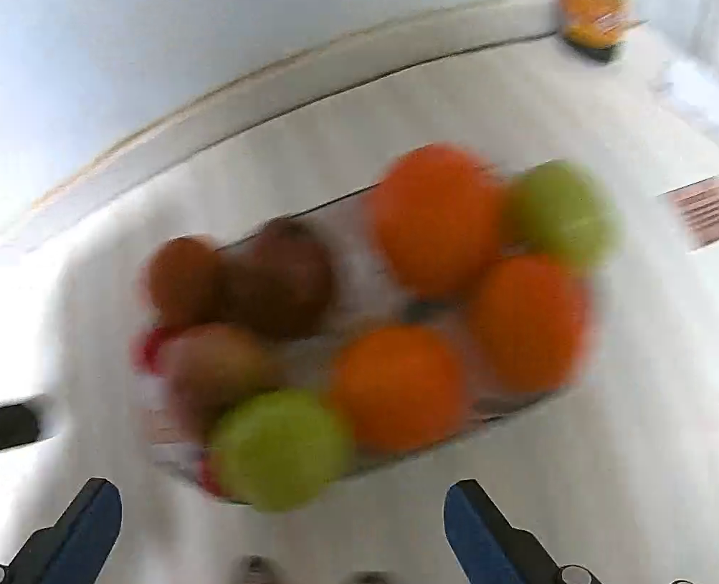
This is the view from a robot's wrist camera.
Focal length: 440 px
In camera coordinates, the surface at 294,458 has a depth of 0.15 m.
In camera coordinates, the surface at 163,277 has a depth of 0.20 m.
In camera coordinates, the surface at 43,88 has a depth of 0.23 m.
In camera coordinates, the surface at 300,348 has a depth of 0.19 m.
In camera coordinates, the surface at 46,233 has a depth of 0.32 m.
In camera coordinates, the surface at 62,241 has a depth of 0.33 m.
